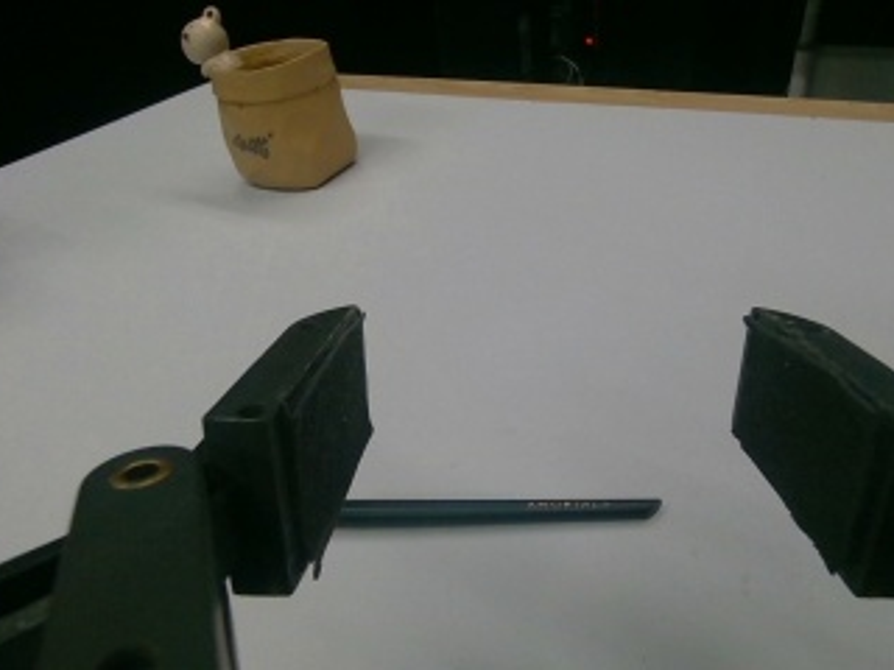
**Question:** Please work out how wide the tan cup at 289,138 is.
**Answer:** Approx. 75 millimeters.

